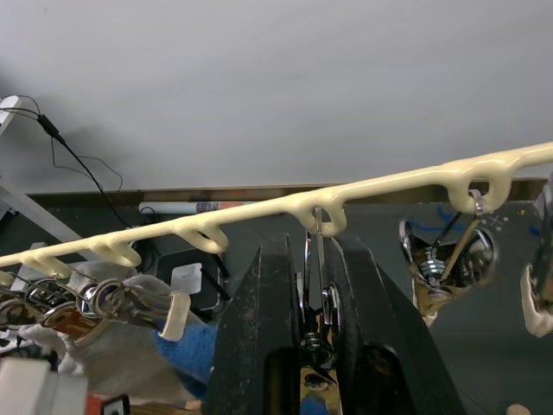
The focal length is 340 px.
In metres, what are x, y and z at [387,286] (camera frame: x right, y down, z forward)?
(0.023, 0.018, 0.073)

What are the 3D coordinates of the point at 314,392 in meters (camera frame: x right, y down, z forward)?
(0.009, 0.048, 0.085)

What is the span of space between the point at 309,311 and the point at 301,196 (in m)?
0.032

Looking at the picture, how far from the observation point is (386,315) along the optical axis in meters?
0.066

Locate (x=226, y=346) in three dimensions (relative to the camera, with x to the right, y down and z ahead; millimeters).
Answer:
(-10, 27, 63)

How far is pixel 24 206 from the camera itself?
88.5cm

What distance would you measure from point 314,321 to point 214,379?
0.030 meters

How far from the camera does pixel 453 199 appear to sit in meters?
0.094

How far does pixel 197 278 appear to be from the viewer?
1.041 m

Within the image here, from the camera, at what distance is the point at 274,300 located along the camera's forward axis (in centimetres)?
6.8

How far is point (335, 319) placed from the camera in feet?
0.245

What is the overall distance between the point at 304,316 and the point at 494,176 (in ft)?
0.199

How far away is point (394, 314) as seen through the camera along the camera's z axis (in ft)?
0.219

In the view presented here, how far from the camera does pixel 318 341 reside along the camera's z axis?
0.077 metres

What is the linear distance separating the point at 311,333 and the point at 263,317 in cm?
1.9

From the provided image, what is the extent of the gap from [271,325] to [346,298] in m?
0.018

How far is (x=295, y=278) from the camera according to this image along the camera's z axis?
0.074m
